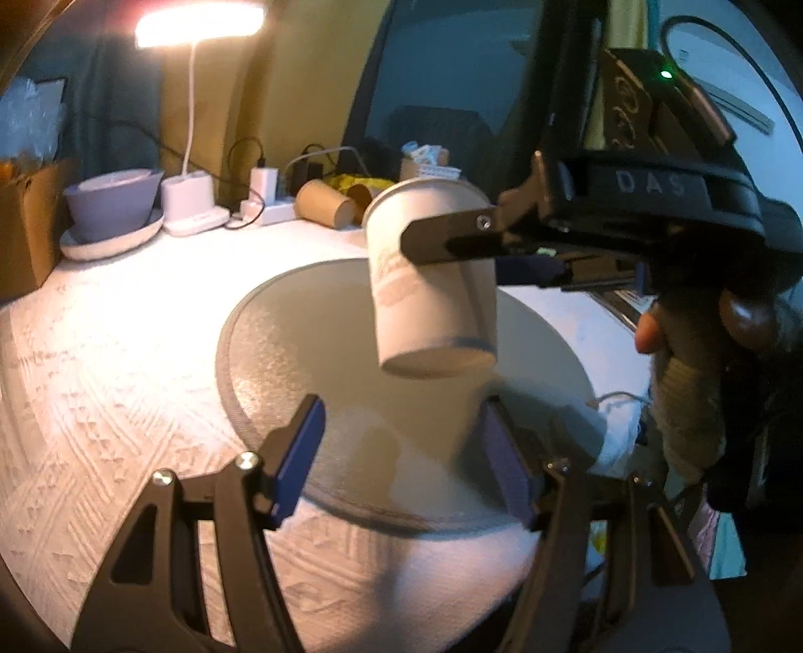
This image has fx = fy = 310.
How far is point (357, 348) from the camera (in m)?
0.22
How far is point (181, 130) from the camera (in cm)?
29.9
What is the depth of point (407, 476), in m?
0.14
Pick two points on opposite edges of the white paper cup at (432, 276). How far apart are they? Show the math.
Real span: about 5.3 cm
Endpoints: (371, 282), (494, 272)
Apparent span = sqrt((494 - 371)^2 + (282 - 272)^2) = 123 px
